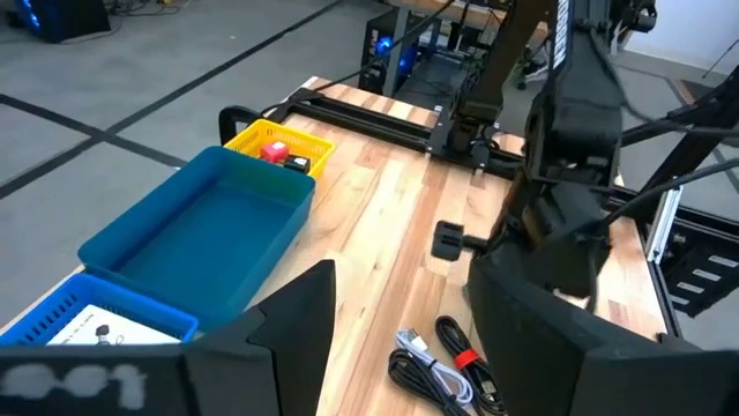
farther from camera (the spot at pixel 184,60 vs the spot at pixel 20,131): the spot at pixel 184,60
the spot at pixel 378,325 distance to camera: 0.47 meters
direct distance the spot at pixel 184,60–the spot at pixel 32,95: 0.93 meters
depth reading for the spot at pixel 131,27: 2.96 meters
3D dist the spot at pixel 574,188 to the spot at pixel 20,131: 2.52 meters
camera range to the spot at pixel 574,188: 0.33 meters
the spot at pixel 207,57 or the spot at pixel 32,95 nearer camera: the spot at pixel 32,95
